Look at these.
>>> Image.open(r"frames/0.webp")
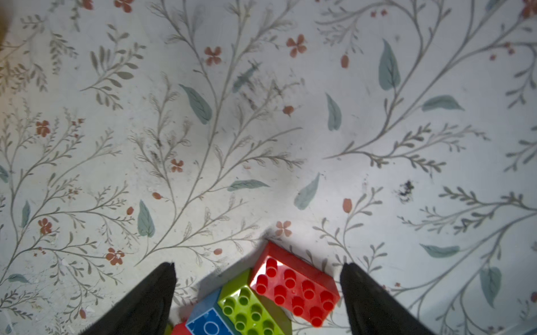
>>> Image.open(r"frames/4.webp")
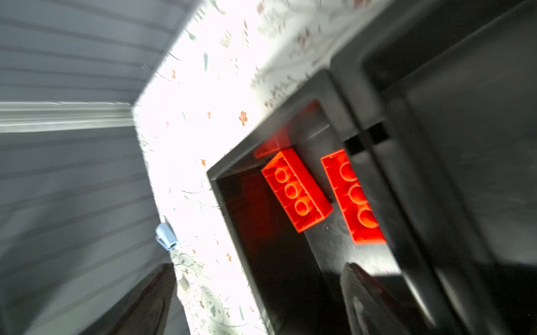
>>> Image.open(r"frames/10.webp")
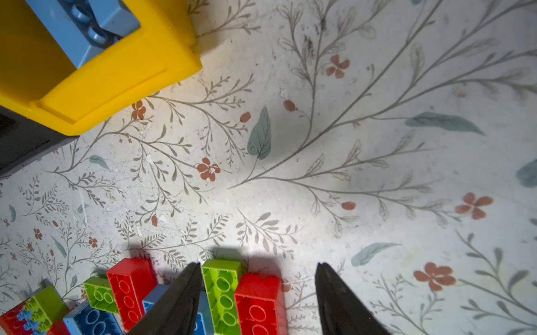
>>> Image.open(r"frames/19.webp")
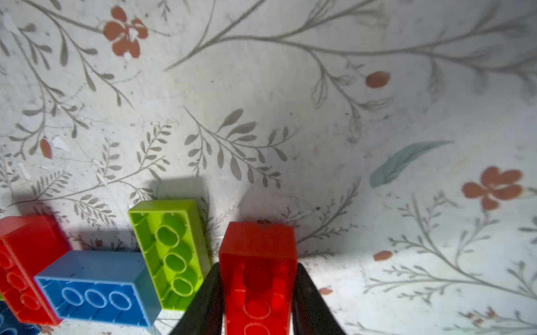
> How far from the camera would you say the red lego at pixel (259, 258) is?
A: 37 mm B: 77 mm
B: 77 mm
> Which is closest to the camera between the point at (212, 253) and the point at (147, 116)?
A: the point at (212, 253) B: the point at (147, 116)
B: the point at (147, 116)
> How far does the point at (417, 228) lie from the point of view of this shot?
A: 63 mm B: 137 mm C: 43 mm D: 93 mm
D: 93 mm
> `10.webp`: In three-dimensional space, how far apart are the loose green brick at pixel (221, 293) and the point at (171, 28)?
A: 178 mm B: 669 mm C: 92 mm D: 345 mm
A: 178 mm
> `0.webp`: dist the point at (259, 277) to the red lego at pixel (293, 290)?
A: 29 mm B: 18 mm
A: 29 mm
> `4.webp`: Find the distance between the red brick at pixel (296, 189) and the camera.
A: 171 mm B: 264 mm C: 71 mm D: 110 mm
A: 171 mm
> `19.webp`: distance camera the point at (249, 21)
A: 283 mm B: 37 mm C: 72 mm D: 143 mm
C: 72 mm
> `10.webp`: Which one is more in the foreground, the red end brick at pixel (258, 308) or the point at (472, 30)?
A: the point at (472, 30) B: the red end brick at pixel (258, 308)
A: the point at (472, 30)
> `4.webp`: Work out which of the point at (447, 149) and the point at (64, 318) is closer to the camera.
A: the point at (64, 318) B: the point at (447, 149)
B: the point at (447, 149)
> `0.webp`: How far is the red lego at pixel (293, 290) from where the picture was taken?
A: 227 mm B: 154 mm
B: 154 mm
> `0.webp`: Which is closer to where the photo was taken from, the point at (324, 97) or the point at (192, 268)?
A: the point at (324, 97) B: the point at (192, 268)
A: the point at (324, 97)
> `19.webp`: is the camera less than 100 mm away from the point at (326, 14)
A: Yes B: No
A: Yes
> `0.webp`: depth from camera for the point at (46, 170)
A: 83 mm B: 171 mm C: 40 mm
B: 171 mm
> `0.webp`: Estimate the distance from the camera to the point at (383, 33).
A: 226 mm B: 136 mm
B: 136 mm
